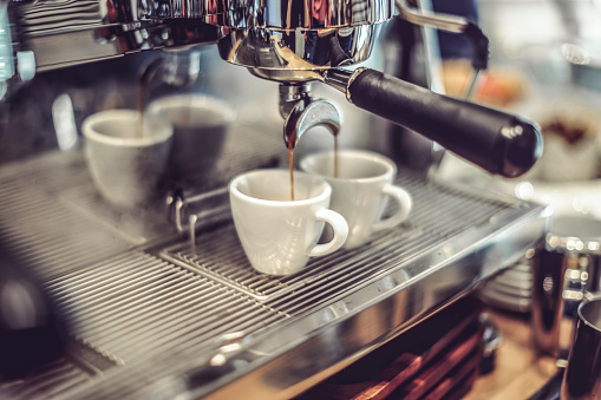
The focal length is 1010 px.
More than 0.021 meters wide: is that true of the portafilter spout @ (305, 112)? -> Yes.
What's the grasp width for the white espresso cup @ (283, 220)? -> For the white espresso cup @ (283, 220), the width is 0.071 meters.
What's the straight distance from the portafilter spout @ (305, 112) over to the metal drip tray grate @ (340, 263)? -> The 3D distance between the portafilter spout @ (305, 112) and the metal drip tray grate @ (340, 263) comes to 0.109 meters.
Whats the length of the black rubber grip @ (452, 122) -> Physically, the black rubber grip @ (452, 122) is about 0.115 meters in length.
